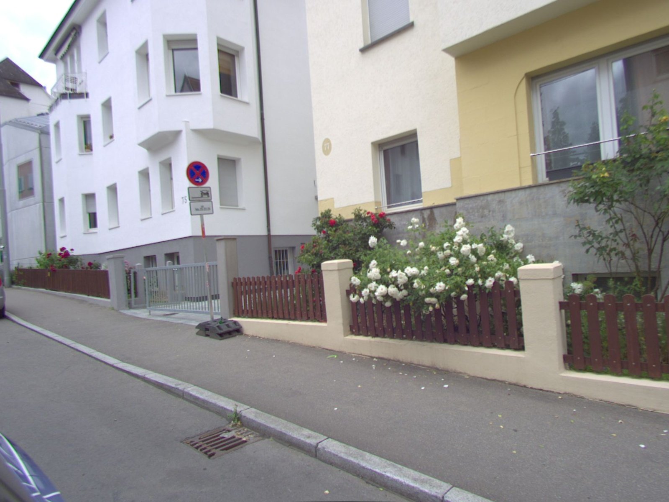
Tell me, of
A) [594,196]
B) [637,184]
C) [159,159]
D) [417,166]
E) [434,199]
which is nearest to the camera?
[637,184]

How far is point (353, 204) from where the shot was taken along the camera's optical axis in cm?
865

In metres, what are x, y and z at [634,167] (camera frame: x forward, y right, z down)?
(3.85, 2.84, -0.77)

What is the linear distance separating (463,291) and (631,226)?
214 centimetres

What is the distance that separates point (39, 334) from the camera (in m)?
8.31

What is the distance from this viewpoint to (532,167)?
5729mm

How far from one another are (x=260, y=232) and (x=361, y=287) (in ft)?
30.0

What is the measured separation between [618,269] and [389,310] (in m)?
3.83

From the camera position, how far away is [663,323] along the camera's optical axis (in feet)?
13.0

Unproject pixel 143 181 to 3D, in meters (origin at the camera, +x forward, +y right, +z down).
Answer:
(14.58, -6.55, -2.33)

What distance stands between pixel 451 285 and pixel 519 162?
2.70 meters

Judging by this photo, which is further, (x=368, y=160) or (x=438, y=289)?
(x=368, y=160)

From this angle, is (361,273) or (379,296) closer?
(379,296)

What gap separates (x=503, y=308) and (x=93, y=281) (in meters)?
11.8

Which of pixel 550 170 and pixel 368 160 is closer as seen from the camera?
pixel 550 170

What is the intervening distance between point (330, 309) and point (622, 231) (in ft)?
16.5

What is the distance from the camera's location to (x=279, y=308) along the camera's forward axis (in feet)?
24.3

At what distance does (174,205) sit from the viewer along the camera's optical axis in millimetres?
13314

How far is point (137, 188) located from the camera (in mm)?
14423

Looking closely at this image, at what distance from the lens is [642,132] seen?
5.20 m

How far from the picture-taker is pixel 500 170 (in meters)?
5.99

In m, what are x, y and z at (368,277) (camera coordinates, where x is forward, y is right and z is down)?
(4.87, 0.40, 0.30)

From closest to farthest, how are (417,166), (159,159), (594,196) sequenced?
1. (594,196)
2. (417,166)
3. (159,159)
